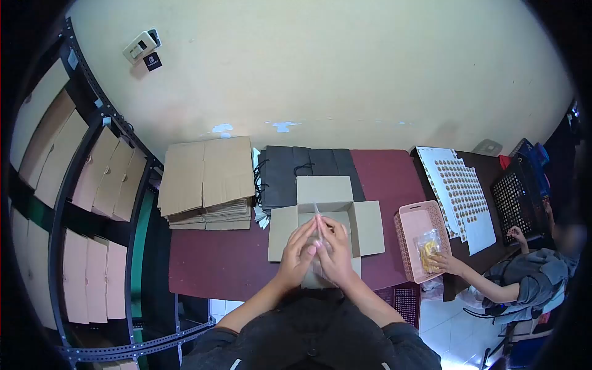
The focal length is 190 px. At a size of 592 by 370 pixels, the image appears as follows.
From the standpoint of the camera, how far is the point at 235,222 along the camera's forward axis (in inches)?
27.77

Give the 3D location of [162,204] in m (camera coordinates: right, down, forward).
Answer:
(-0.544, 0.066, 0.605)

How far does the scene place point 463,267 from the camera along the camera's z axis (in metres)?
0.450

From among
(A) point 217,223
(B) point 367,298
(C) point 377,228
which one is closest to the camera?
(B) point 367,298

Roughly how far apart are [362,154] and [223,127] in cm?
66.7

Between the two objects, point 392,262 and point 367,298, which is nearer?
point 367,298

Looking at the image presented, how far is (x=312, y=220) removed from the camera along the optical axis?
1.303 ft

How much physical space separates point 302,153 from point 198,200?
0.497 meters

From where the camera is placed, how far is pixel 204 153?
705 mm

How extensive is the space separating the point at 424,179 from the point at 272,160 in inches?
29.84

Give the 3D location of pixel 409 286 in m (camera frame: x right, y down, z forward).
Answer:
(0.823, 0.734, 1.099)

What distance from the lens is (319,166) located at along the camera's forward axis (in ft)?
2.702

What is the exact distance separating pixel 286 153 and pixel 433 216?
752 millimetres

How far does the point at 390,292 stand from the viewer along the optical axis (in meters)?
1.165

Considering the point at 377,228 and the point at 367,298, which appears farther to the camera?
the point at 377,228

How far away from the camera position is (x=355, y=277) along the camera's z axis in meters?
0.358

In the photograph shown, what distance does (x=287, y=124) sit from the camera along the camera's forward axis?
2.398 ft

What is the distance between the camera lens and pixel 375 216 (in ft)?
2.074

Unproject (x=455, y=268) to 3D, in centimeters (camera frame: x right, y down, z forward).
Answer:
(57.8, 29.7, 47.0)

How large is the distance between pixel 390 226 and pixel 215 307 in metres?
1.387

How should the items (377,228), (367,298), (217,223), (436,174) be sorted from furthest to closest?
(436,174) → (217,223) → (377,228) → (367,298)

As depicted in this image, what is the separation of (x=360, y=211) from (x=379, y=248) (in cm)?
14.8
